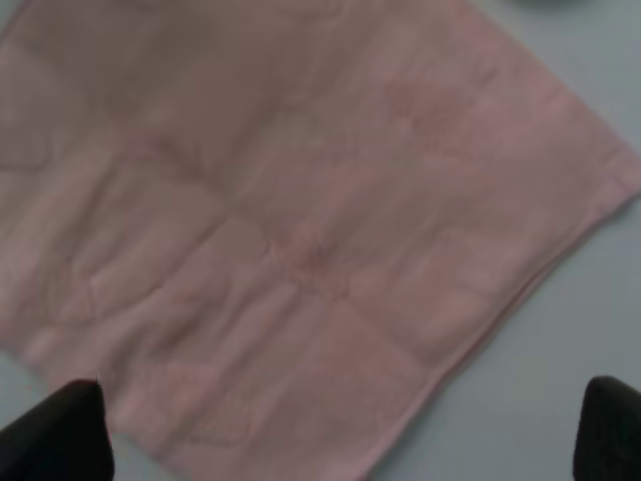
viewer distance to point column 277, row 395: 0.28m
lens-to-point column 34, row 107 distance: 0.26m
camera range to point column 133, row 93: 0.26m
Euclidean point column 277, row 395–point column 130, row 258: 0.09m
